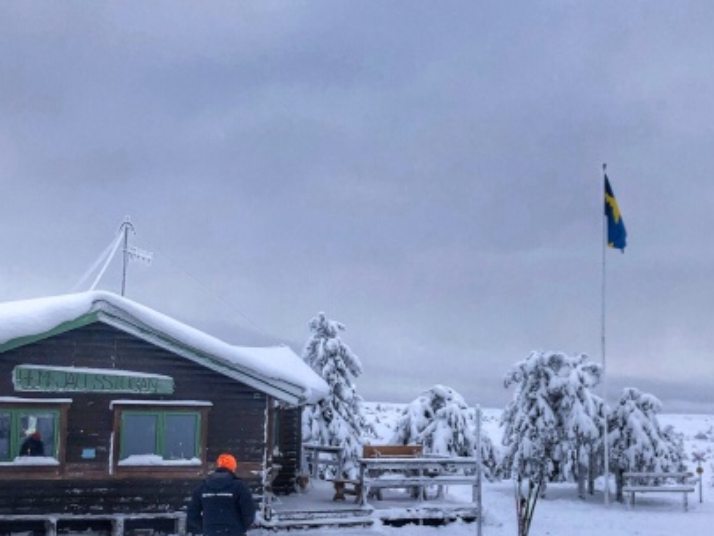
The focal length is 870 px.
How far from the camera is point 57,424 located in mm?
18195

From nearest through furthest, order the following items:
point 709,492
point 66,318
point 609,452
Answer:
point 66,318 → point 609,452 → point 709,492

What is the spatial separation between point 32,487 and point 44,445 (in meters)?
0.88

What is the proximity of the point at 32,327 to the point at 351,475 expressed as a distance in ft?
51.7

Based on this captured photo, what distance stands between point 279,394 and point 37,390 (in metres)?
5.14

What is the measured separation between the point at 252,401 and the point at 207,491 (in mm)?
9018

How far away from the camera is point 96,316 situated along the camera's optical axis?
18291 mm

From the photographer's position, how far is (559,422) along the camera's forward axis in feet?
109

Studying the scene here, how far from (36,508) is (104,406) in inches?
95.6

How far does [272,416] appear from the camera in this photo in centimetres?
2143

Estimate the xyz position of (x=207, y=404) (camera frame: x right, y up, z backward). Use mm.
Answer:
(-3304, -3023, -19208)

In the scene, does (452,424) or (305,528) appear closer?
(305,528)

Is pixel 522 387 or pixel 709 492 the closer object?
pixel 522 387

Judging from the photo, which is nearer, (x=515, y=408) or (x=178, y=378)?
(x=178, y=378)

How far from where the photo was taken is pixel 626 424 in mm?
31028

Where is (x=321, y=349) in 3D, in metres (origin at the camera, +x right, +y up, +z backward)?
(-1.36, -3.18, -33.58)

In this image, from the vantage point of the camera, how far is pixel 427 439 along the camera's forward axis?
114 feet

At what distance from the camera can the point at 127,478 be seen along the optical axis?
1848 cm

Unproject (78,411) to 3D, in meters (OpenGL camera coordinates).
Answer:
(-5.85, -3.03, -18.33)

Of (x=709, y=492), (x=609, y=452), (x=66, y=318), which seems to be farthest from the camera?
(x=709, y=492)

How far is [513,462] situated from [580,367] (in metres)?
4.49

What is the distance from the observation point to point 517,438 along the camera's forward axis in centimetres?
3346

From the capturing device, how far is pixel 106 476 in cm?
1831
